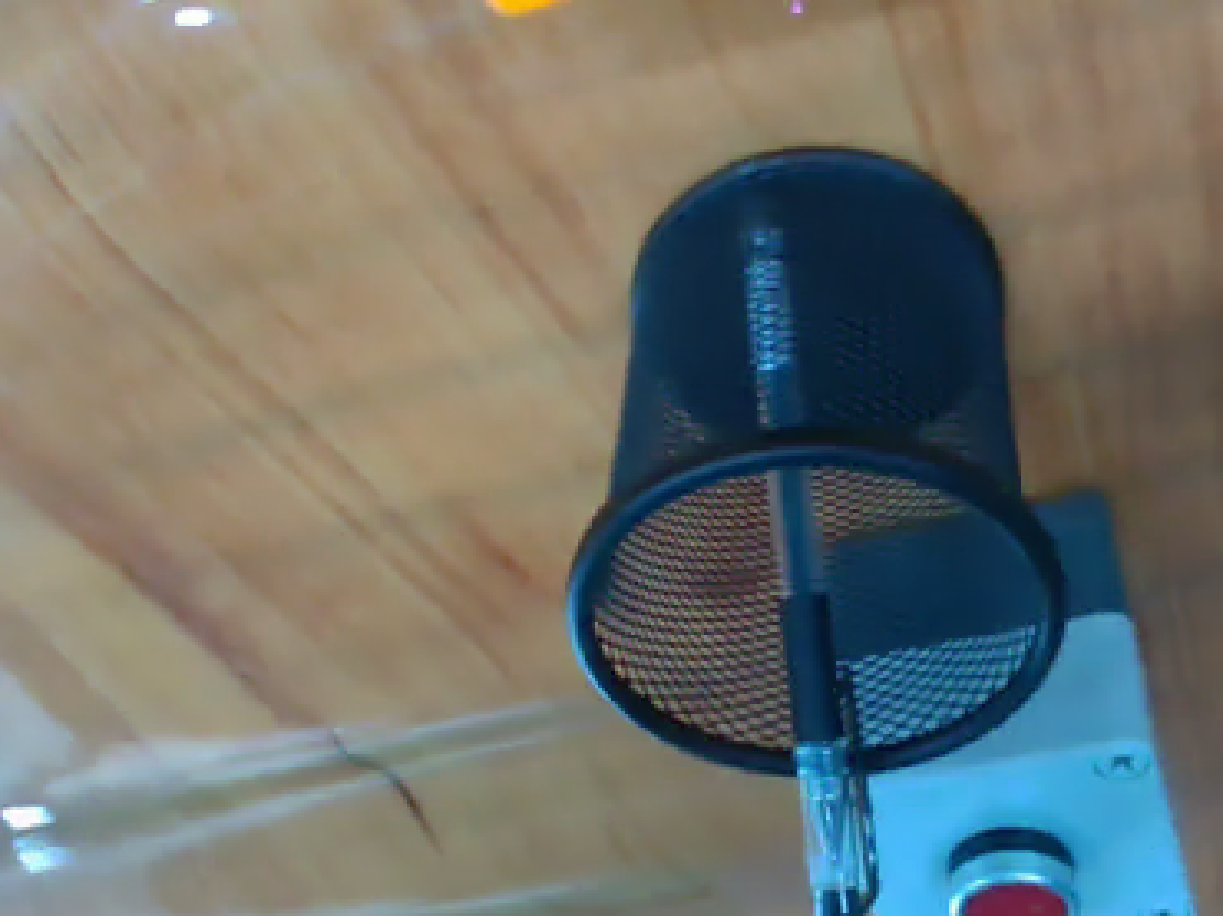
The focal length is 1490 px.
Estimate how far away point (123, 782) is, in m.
0.445
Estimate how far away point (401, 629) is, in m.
0.411
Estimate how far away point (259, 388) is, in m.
0.364
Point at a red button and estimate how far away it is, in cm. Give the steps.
Position in the image: (1013, 914)
Edge pixels: (960, 914), (1069, 914)
Span in pixels = 1069 − 960 = 109 px
Actual span ≈ 2.5 cm
Depth = focal length × actual span ÷ span in pixels = 1490 × 2.5 ÷ 109 = 34.2 cm
